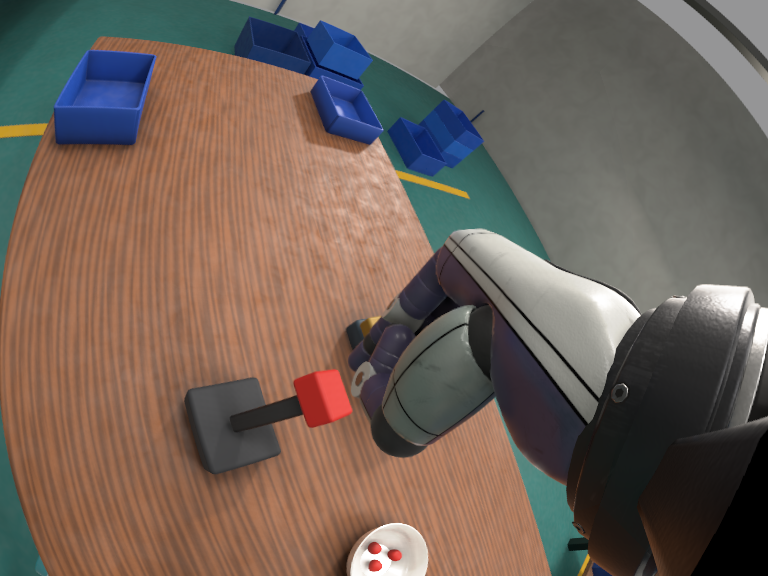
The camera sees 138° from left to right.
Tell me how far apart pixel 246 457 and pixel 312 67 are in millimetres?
2735

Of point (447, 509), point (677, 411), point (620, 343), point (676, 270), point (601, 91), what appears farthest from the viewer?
point (601, 91)

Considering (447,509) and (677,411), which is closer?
(677,411)

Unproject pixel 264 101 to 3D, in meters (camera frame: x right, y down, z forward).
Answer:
(-0.371, -0.578, 0.827)

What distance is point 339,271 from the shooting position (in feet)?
2.355

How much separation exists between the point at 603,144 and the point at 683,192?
57.96 inches

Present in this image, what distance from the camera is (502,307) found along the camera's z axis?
7.5cm

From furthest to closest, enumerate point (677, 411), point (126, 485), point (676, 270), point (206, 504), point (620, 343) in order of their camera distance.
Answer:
point (676, 270), point (206, 504), point (126, 485), point (620, 343), point (677, 411)

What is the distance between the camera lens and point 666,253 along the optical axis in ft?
10.815

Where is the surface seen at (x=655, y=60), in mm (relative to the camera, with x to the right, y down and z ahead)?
(4287, -3592, 2787)

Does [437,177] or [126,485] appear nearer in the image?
[126,485]

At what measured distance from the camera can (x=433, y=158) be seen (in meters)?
2.866

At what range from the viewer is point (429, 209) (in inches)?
109.57

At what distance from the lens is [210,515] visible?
1.102 feet

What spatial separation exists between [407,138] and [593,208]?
325.1cm

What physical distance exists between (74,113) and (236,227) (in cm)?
44.5

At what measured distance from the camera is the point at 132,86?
0.522 m

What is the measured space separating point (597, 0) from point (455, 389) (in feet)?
23.416

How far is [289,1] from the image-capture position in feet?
9.871

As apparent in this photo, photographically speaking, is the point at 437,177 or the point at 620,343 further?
the point at 437,177

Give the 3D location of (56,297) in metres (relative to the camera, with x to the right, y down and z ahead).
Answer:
(-0.512, 0.015, 0.311)

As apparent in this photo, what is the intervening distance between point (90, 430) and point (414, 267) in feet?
2.744

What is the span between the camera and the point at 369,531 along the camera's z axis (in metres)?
0.437
